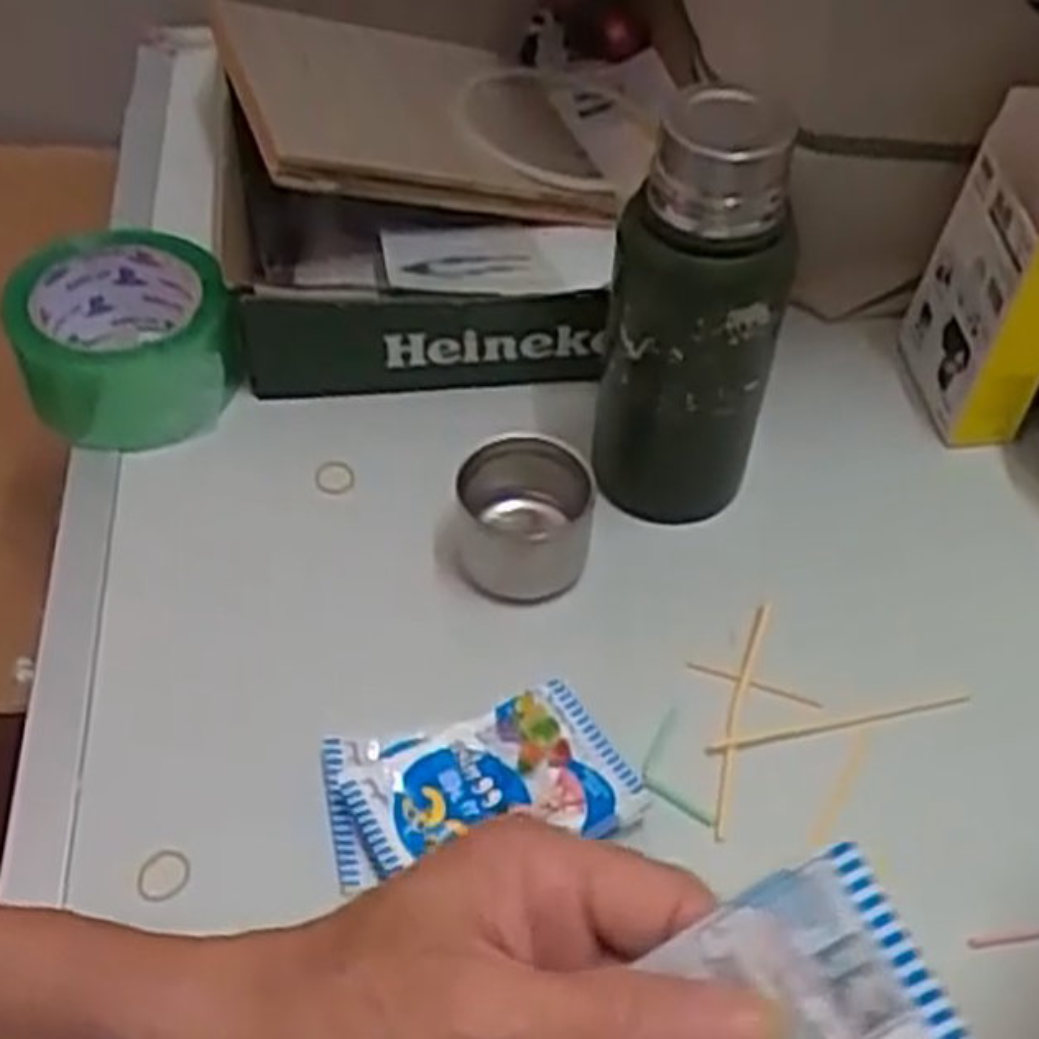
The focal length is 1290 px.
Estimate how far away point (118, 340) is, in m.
0.60
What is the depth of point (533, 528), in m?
0.55
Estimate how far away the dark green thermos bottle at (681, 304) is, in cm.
54.5
